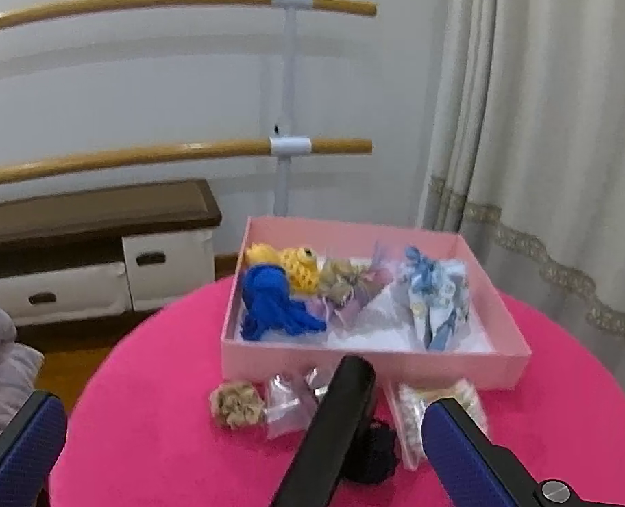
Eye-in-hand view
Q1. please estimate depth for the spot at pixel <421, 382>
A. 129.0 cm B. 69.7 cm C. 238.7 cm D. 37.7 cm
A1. D.

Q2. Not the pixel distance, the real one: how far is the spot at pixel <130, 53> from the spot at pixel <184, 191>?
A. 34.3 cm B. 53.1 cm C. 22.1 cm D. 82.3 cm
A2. B.

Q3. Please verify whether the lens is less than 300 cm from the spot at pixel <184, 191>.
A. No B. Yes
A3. B.

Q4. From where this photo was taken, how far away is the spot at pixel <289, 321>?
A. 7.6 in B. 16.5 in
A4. B.

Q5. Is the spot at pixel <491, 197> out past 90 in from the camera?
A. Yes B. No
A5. B.

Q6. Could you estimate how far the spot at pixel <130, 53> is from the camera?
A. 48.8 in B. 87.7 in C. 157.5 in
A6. A.

